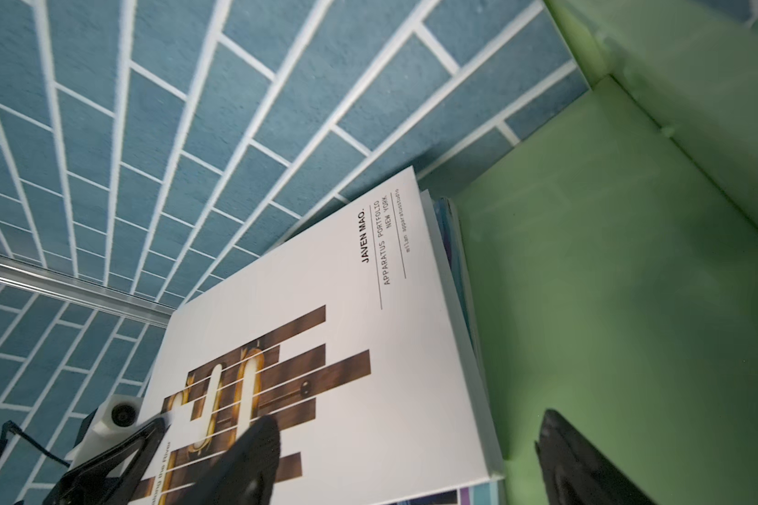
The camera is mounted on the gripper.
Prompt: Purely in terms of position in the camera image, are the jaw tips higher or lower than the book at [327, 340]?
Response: lower

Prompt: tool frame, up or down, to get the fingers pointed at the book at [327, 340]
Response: down

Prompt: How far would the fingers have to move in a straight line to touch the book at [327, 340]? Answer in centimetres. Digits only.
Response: 11.3

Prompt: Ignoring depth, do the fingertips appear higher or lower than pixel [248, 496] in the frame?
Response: higher

